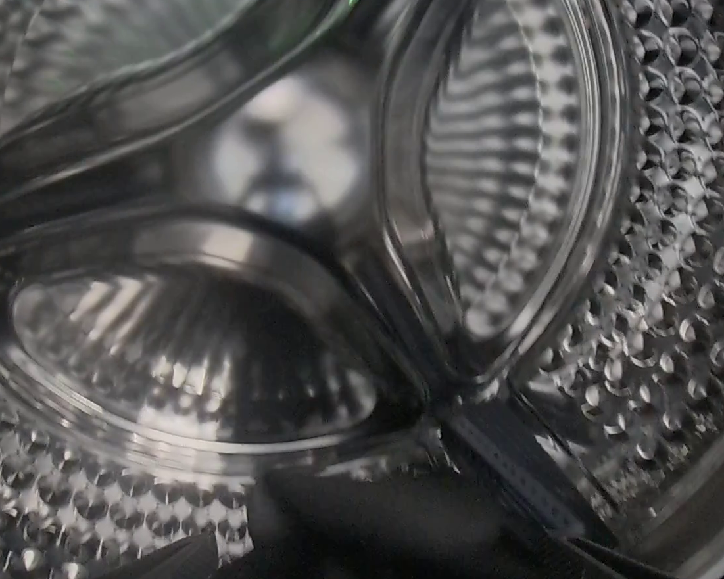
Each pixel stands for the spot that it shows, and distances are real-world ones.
The estimated distance from the spot at pixel 136,240 to the spot at pixel 154,394 is 11.9 centimetres.
The spot at pixel 389,376 sits 26.2 centimetres from the camera.
The spot at pixel 136,240 appears at a camera distance of 17.8 centimetres.
The camera is separated from the spot at pixel 188,81 by 14.8 centimetres.
Subtracting the depth of the spot at pixel 174,262 from that of the spot at pixel 216,470 gives 5.4 centimetres.
In this image, the depth of the spot at pixel 516,444 is roughly 20.7 centimetres.
From the lens, the spot at pixel 154,394 is about 22.5 centimetres away.
